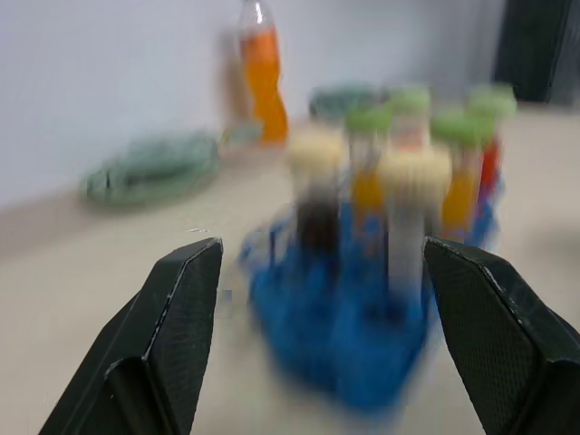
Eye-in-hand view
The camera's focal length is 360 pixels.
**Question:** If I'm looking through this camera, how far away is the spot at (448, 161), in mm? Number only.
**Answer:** 178

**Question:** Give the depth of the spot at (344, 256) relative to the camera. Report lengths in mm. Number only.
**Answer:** 231

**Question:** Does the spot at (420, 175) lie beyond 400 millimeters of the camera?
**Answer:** no

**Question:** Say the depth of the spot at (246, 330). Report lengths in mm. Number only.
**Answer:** 238

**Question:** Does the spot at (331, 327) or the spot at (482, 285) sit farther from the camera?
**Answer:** spot at (331, 327)

